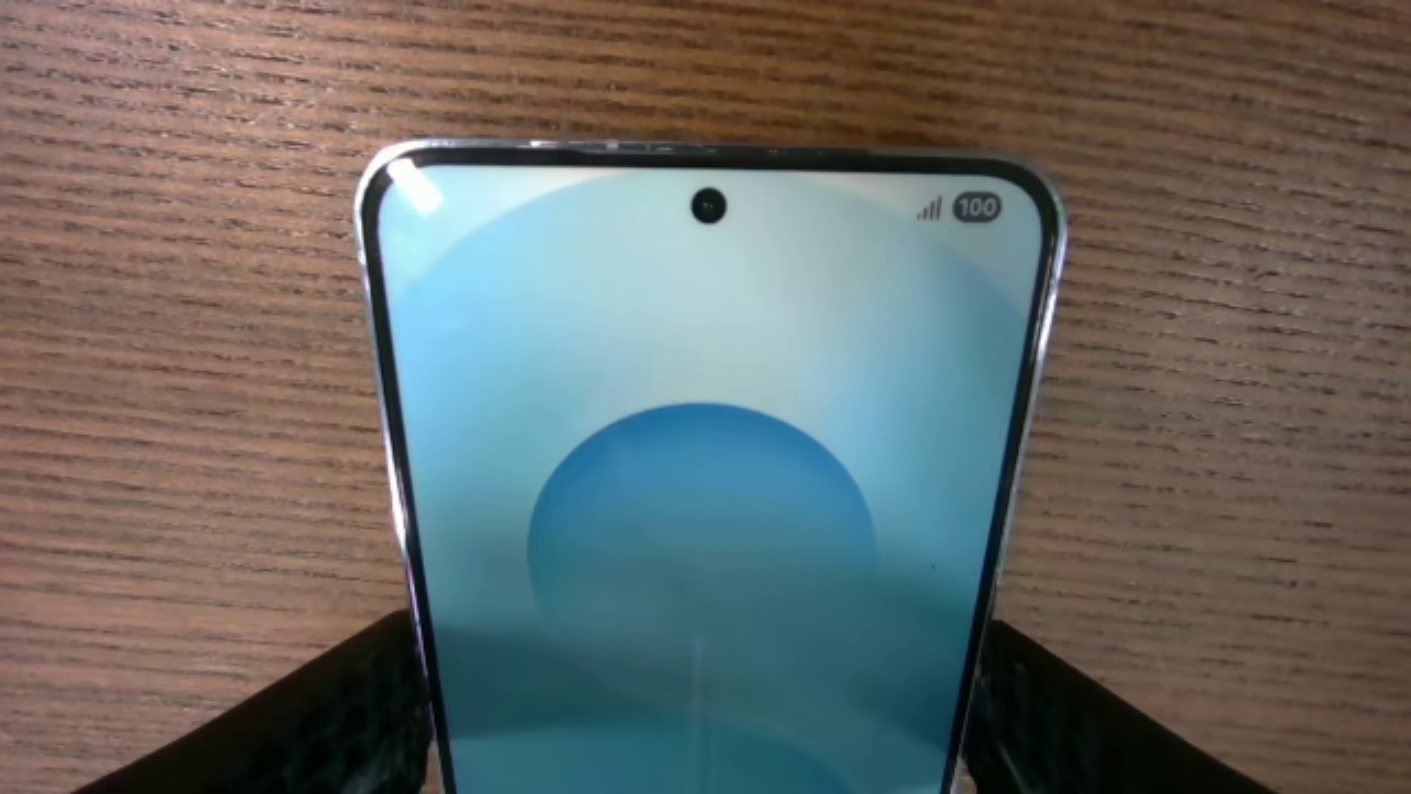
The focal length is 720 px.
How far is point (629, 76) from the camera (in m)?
0.07
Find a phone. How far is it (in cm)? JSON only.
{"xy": [708, 334], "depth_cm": 7.0}
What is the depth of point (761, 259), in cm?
6.8
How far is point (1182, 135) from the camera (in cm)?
7.8
